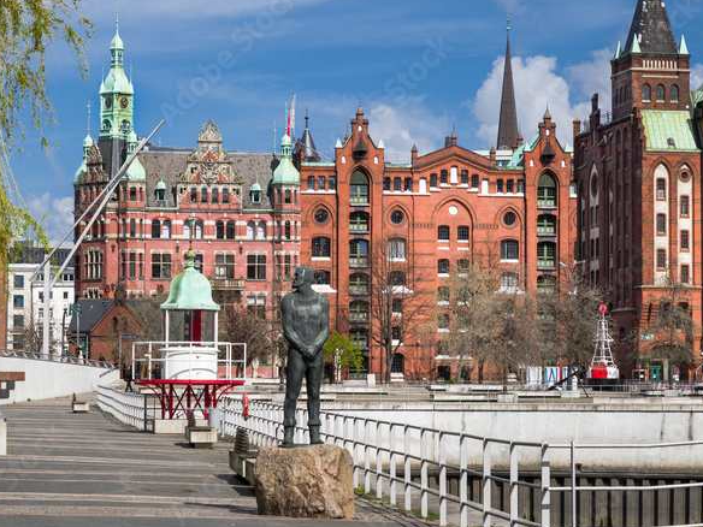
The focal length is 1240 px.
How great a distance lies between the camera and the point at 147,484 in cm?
1930

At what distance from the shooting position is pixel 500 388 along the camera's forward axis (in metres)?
70.9

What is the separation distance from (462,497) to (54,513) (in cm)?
493

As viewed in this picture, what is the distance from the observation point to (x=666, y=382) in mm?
78268

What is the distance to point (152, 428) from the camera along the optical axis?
33885 millimetres

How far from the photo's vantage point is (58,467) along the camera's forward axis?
21799 millimetres

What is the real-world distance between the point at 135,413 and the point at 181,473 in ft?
50.6

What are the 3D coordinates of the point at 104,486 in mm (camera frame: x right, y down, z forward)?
(-3730, 3367, 18631)

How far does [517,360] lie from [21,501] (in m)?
64.3

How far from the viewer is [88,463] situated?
74.8 ft

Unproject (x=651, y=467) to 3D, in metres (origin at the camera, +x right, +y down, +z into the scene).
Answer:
(11.73, 7.97, 49.23)

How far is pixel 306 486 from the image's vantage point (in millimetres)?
14759

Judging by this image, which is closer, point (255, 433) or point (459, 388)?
point (255, 433)

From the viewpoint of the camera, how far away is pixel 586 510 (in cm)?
4289

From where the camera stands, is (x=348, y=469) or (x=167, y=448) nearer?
(x=348, y=469)

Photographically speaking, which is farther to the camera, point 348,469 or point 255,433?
point 255,433

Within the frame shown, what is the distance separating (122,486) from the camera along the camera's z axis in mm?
18752

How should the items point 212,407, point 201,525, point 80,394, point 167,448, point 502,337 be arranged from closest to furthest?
point 201,525, point 167,448, point 212,407, point 80,394, point 502,337

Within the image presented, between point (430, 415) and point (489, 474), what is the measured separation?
38012 mm

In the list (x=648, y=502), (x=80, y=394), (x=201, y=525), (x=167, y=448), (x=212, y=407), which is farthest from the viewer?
(x=80, y=394)

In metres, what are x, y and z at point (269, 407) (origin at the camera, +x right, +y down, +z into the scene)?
(-1.89, 3.29, 28.39)

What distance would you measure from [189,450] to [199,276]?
343 inches

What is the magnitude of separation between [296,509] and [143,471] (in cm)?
753
